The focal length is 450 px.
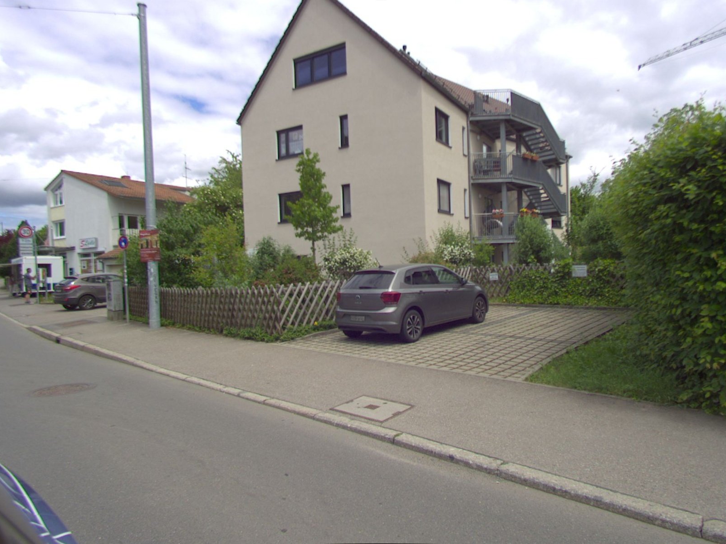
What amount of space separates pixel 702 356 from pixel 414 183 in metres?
13.2

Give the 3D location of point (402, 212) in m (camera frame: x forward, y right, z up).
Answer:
(17.17, 1.52, 2.19)

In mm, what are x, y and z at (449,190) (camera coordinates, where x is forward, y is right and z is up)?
(18961, 3667, 3363)

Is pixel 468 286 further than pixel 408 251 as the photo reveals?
No

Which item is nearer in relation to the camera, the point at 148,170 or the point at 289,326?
the point at 289,326

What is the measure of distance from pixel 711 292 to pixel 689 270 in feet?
0.86

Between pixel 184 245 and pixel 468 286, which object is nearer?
pixel 468 286

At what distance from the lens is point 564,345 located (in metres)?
7.23

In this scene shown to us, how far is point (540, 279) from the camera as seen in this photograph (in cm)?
1268

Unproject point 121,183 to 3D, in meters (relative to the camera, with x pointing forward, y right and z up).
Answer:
(42.39, -21.94, 7.83)

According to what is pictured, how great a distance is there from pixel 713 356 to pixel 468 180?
687 inches

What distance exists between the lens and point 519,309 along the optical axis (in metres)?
12.3

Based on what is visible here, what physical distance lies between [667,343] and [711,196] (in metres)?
2.02

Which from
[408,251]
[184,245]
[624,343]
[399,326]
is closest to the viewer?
[624,343]

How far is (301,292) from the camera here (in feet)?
33.5

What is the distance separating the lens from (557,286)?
12220 mm

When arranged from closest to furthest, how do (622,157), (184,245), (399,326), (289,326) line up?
(622,157), (399,326), (289,326), (184,245)

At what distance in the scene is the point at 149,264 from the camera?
14.2 metres

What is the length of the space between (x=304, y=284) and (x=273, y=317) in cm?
139

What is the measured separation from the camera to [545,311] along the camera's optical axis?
11576mm

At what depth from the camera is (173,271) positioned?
1397 cm

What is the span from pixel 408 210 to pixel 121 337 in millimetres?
10181

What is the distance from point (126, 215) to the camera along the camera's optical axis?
3734 centimetres
